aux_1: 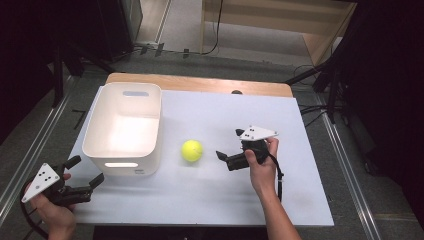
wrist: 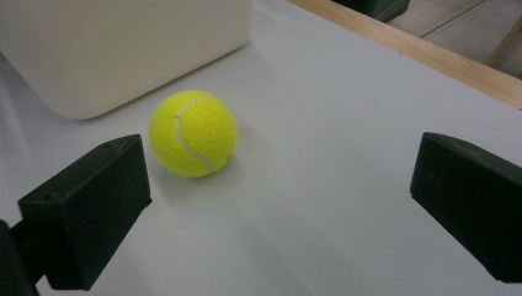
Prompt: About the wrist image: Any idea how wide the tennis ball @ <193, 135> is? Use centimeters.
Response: 6.3 cm.

